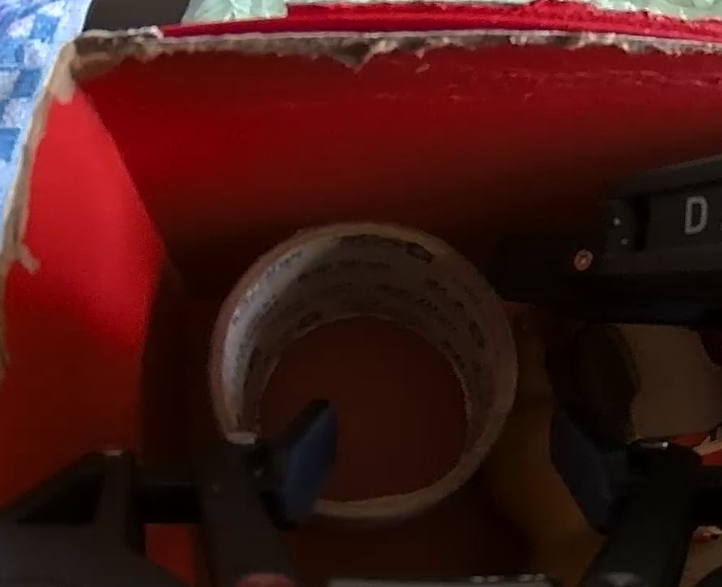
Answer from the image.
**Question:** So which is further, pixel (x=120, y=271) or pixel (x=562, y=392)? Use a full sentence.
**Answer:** In terms of distance to the camera, between pixel (x=120, y=271) and pixel (x=562, y=392) the larger belongs to pixel (x=562, y=392).

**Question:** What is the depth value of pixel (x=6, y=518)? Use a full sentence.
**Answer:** Pixel (x=6, y=518) appears at a camera distance of 73 mm.

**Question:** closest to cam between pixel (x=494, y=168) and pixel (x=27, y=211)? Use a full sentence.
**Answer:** Of pixel (x=494, y=168) and pixel (x=27, y=211), nearest the camera position is pixel (x=27, y=211).

